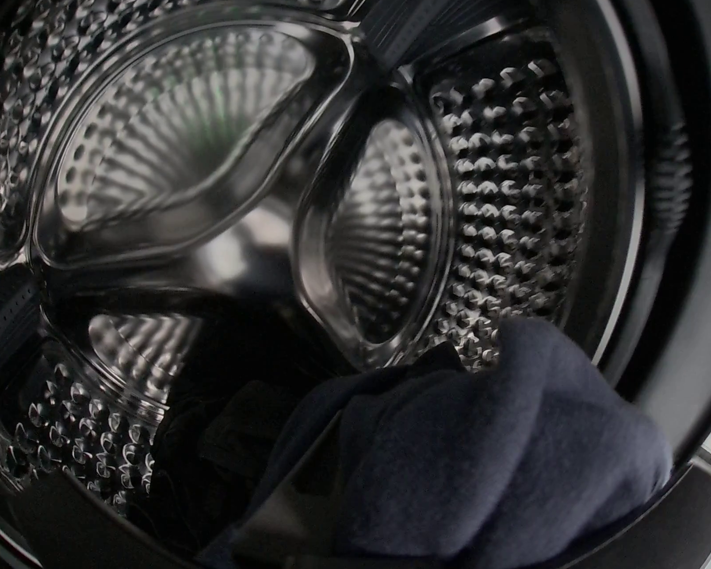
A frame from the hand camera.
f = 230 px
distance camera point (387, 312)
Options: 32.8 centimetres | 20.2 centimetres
32.8 centimetres
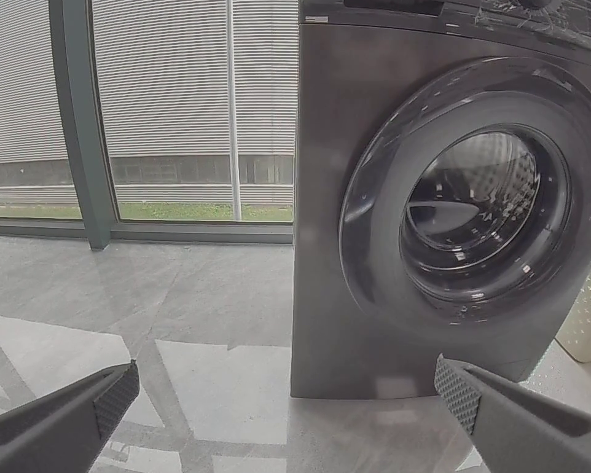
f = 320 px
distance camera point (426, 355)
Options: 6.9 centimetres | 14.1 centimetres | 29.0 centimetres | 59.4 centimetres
59.4 centimetres
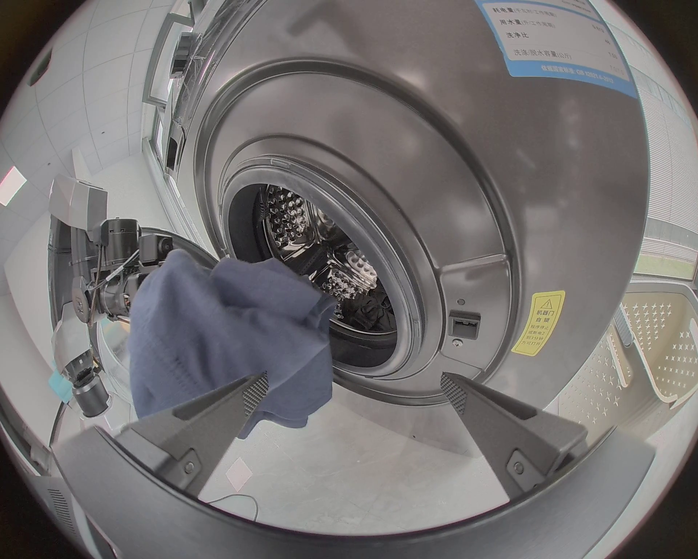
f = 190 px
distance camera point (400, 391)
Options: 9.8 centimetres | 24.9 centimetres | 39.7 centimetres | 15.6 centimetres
24.9 centimetres
